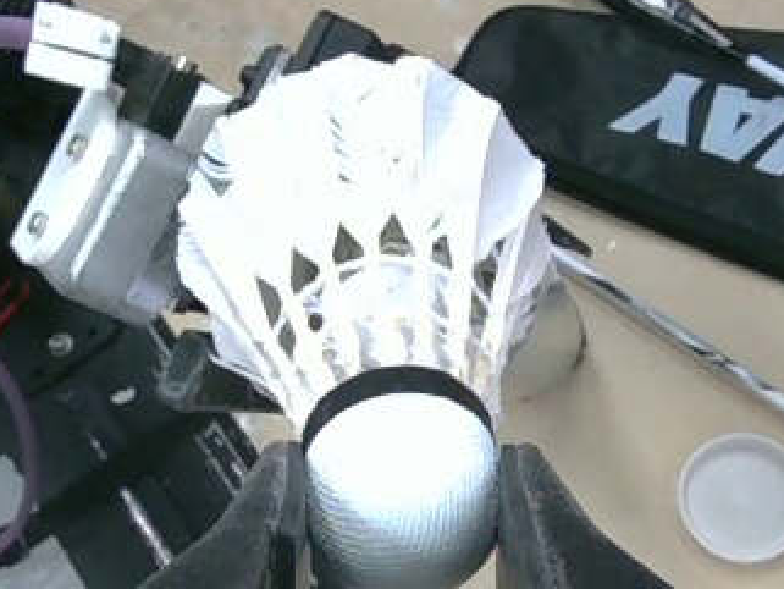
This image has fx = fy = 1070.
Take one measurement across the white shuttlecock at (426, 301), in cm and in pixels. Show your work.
Actual size ≈ 5.3 cm
Endpoints: (264, 387), (545, 239)
Apparent size = sqrt((545 - 264)^2 + (387 - 239)^2) = 318 px
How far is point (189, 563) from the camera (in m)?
0.098
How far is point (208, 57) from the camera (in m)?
0.679
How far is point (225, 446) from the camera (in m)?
0.608
